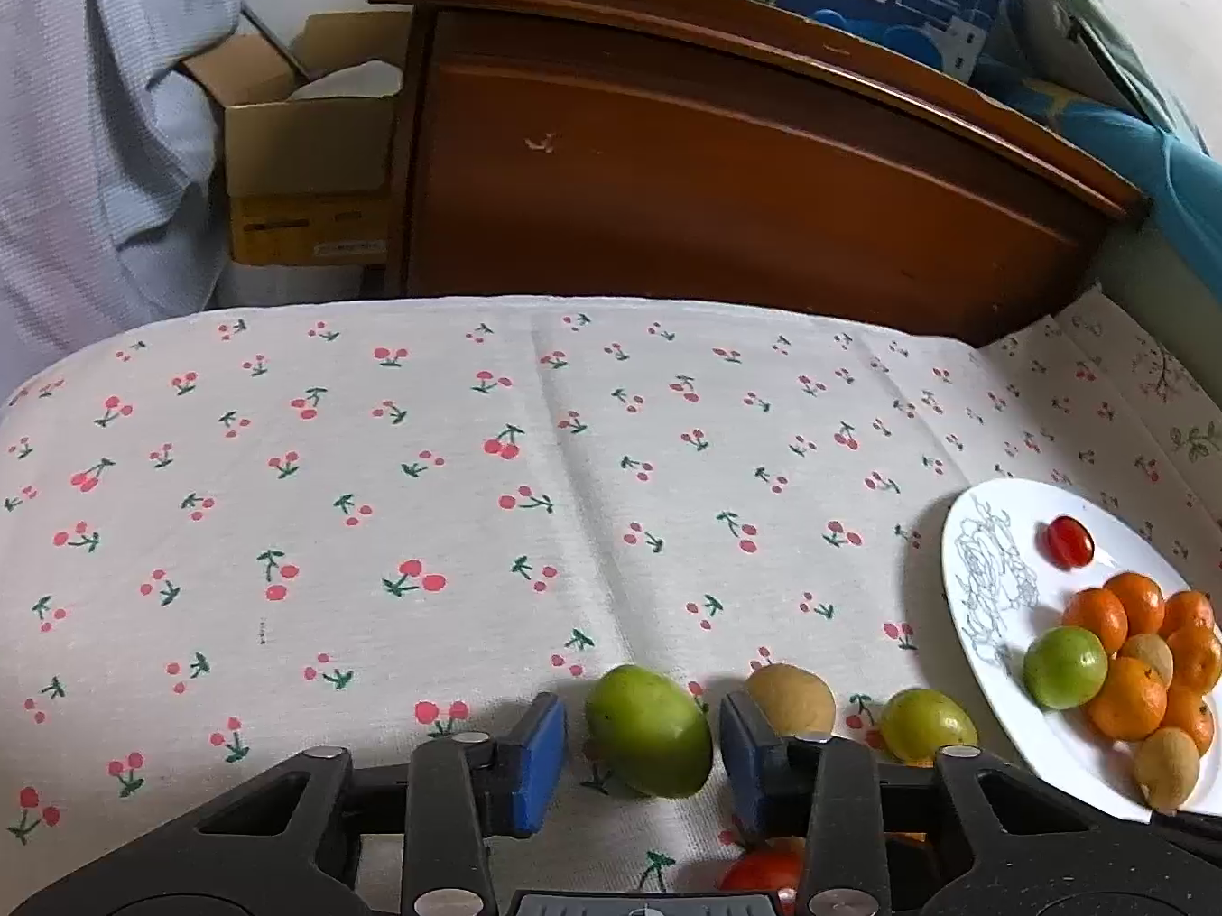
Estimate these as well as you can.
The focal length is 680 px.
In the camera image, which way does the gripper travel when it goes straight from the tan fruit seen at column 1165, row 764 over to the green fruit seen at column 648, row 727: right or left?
left
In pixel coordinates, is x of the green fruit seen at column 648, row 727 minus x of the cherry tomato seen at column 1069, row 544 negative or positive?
negative
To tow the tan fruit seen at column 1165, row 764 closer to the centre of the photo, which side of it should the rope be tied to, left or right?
left
